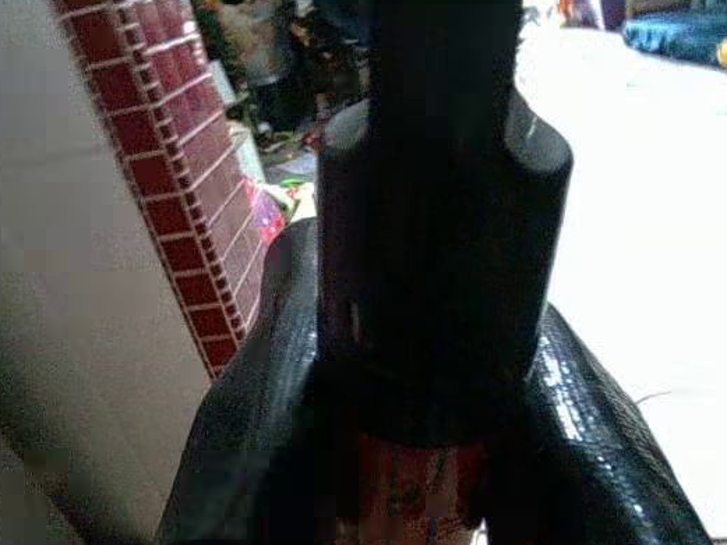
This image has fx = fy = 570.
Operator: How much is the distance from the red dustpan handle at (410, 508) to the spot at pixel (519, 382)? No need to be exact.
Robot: 22 millimetres
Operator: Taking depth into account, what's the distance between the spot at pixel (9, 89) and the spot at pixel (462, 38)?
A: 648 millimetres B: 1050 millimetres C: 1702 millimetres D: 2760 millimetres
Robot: A: 648 millimetres
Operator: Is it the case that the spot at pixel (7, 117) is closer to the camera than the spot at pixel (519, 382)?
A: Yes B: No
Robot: B: No
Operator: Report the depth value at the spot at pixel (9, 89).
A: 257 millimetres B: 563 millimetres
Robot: B: 563 millimetres
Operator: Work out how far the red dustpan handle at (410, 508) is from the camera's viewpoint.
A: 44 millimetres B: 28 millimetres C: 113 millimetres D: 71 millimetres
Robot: D: 71 millimetres
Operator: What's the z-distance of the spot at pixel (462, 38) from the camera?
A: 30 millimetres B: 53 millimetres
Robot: B: 53 millimetres
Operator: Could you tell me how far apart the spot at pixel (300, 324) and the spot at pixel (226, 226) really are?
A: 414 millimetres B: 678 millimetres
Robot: B: 678 millimetres
